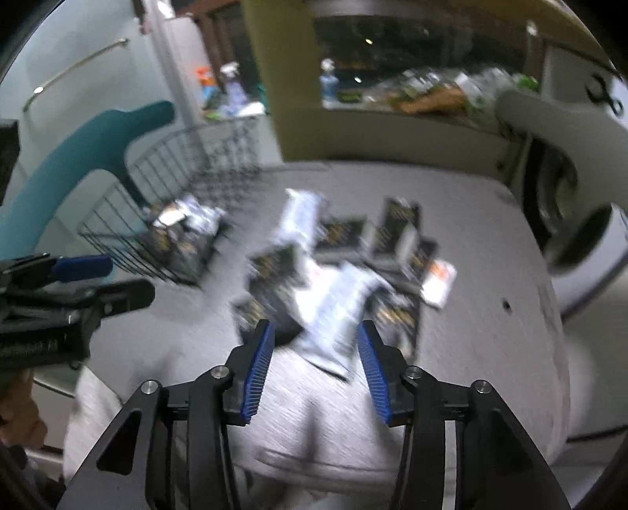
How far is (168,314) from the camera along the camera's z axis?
292 millimetres

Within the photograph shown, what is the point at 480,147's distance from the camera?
0.702 meters

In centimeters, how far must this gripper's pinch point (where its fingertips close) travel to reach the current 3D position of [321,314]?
11.0

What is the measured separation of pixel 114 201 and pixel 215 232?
0.869 m

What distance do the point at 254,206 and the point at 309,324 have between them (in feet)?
0.771

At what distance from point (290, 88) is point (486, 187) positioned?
519 mm

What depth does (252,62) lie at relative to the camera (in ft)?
2.675

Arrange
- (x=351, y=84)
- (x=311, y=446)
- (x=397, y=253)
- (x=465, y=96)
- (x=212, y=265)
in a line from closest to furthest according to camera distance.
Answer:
1. (x=311, y=446)
2. (x=397, y=253)
3. (x=212, y=265)
4. (x=465, y=96)
5. (x=351, y=84)

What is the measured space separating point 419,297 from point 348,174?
268 mm

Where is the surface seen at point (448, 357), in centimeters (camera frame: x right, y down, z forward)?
(13.7, 9.3, 20.0)

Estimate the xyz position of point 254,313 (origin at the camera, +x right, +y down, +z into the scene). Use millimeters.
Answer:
(-61, 53, 249)

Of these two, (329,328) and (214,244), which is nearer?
(329,328)

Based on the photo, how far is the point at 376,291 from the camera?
229 millimetres

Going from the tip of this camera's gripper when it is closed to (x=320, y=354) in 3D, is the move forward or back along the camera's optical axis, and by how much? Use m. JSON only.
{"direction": "forward", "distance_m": 0.091}

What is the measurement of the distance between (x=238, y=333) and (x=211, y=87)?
123.6 cm

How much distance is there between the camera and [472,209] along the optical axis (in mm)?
317

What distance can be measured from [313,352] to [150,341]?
0.231m

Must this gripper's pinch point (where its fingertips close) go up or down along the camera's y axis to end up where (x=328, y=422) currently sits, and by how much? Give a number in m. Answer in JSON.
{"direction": "down", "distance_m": 0.108}

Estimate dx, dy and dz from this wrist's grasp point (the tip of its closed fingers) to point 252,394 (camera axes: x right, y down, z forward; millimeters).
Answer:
(-22, 9, -55)

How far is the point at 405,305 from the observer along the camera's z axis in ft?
0.720

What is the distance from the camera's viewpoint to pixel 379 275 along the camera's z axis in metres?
0.242

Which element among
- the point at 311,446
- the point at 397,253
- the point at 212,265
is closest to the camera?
the point at 311,446

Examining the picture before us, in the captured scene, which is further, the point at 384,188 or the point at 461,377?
the point at 384,188

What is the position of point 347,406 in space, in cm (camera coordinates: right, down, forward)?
(3.3, 13.1, 19.2)

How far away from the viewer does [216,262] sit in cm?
32.4

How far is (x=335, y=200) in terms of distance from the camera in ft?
1.198
